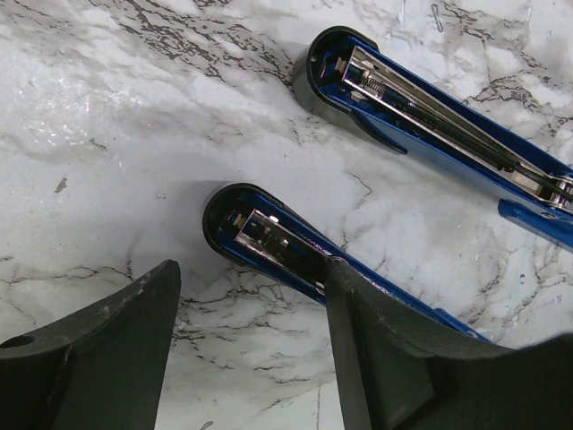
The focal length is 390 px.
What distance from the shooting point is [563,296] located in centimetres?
24.6

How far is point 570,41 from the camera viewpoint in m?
0.208

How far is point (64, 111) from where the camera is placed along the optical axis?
13.1cm

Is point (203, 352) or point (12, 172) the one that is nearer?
point (12, 172)

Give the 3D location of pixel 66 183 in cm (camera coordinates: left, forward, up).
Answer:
(7.9, 13.6, 1.1)

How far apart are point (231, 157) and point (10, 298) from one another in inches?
3.82

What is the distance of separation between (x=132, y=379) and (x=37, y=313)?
73 mm

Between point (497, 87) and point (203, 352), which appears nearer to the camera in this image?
point (203, 352)

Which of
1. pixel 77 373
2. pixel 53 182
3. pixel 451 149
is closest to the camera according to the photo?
pixel 77 373

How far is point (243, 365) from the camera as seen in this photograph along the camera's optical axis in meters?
0.175

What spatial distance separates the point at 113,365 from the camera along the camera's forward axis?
0.081 metres

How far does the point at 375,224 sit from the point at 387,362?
0.116m

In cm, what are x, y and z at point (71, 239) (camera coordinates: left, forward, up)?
(8.0, 14.0, -0.9)

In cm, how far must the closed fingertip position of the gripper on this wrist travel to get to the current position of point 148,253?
4.2

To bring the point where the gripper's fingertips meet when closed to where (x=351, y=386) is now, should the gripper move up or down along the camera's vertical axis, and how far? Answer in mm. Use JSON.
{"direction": "down", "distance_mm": 26}

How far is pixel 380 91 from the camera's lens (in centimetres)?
14.4

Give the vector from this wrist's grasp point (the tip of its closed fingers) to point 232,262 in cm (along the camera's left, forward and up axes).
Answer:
(1.0, 1.5, 0.0)

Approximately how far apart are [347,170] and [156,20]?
0.097 m

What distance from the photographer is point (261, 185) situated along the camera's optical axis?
0.532 ft

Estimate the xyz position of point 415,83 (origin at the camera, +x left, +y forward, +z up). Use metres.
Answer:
(-0.049, 0.150, 0.050)

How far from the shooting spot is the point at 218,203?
0.431 ft

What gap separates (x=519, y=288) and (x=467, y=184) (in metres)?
0.079

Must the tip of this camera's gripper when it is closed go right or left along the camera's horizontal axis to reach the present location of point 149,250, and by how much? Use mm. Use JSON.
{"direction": "left", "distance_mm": 41}

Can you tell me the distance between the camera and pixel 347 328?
108 millimetres

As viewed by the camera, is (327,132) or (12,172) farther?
(327,132)

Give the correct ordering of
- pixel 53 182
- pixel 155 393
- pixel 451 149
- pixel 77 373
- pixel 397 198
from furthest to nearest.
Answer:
1. pixel 397 198
2. pixel 451 149
3. pixel 53 182
4. pixel 155 393
5. pixel 77 373

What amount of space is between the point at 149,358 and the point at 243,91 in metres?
0.102
